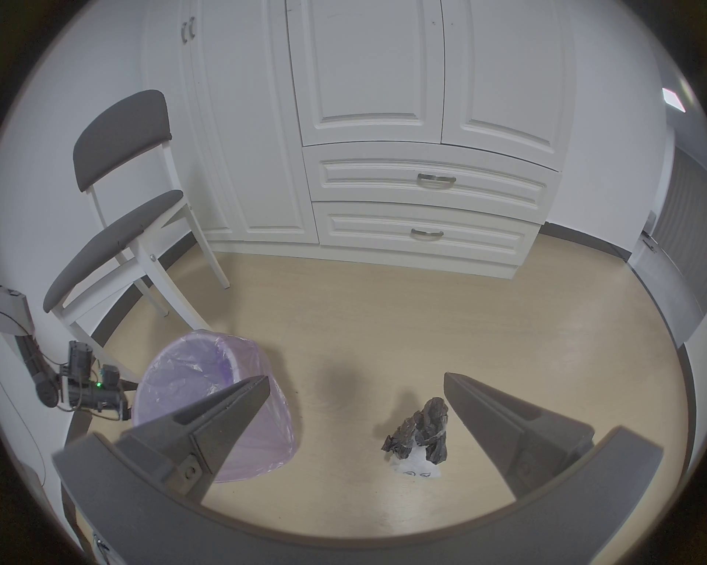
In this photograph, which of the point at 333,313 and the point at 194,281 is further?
the point at 194,281

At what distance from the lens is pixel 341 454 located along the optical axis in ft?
1.04

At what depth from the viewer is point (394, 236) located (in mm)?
655

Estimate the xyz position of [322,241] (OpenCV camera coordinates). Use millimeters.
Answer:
(-122, -164, 741)

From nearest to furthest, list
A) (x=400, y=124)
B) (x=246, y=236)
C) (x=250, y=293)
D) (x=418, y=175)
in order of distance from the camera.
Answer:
(x=400, y=124) < (x=418, y=175) < (x=250, y=293) < (x=246, y=236)

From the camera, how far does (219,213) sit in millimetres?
740

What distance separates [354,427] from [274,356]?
0.939 ft

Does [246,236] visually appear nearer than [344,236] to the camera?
No

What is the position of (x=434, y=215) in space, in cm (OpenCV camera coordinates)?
(25.7, -21.4, 55.8)

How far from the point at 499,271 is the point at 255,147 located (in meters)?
1.00

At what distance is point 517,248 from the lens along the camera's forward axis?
0.55 meters

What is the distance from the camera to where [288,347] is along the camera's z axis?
0.52 m

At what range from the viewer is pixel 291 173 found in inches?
22.26

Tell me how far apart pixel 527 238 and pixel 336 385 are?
76.6 cm

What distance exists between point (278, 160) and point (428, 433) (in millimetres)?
795

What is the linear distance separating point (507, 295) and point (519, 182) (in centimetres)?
39.8

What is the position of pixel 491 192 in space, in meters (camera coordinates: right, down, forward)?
(0.407, -0.266, 0.457)

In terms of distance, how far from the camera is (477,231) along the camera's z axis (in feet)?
1.82

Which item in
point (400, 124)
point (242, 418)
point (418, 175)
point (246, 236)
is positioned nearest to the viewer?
point (242, 418)

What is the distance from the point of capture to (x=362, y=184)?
1.792 ft

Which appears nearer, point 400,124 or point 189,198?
point 400,124

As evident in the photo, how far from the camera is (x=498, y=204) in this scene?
471 mm

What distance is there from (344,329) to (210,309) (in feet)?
1.78
